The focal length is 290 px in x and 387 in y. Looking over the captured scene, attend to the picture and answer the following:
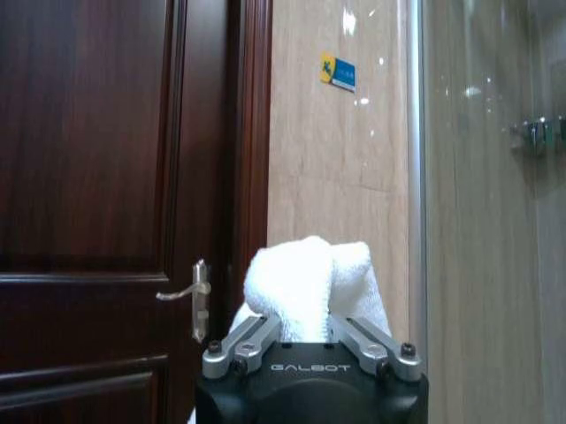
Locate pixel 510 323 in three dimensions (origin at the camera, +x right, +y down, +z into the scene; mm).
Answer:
(884, 325, 1148)

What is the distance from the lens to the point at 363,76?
84.6 cm

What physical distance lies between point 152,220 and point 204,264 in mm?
138

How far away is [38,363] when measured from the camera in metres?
0.54

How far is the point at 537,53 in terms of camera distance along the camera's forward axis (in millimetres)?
1353

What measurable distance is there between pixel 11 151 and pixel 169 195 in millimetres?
280

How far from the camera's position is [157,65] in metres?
0.66

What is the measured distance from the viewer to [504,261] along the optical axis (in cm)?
115.5

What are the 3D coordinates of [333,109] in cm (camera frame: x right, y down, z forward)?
(12.2, -21.5, 78.3)

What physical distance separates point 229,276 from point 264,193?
6.44 inches

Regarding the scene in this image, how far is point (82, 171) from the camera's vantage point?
1.921 feet

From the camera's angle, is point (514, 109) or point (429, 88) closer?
point (429, 88)

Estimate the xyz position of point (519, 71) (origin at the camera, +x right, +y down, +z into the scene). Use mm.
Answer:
(1041, -487, 1303)

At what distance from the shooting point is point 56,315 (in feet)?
1.81

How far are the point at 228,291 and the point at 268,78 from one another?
38.3 cm

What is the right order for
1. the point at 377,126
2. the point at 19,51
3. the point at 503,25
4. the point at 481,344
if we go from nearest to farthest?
the point at 19,51 → the point at 377,126 → the point at 481,344 → the point at 503,25

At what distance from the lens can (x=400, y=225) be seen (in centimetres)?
87.5

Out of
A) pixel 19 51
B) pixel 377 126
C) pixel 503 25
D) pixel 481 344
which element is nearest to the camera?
pixel 19 51

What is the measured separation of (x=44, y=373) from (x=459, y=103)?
4.338 feet

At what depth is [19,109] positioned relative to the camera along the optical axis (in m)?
0.54

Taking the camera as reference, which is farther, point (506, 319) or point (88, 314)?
point (506, 319)

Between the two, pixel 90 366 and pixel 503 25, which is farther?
pixel 503 25

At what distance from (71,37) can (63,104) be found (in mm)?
107
